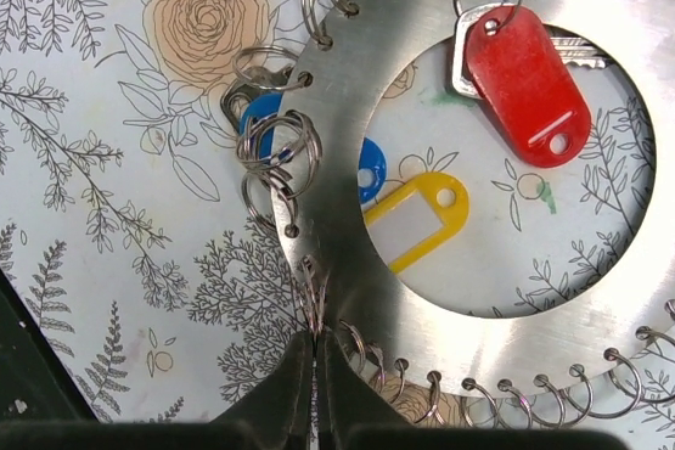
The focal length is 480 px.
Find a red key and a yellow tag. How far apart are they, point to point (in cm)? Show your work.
Red key: at (518, 71), depth: about 13.4 cm
Yellow tag: at (439, 192), depth: about 15.1 cm
Gap across the image: about 3.7 cm
Depth gap = 15.1 - 13.4 = 1.7 cm
Distance = sqrt(gap across the image^2 + depth gap^2) = sqrt(3.7^2 + 1.7^2) = 4.1 cm
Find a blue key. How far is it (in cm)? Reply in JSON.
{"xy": [264, 106], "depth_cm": 14.7}
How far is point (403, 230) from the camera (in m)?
0.155
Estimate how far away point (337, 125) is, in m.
0.145
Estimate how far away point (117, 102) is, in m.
0.158
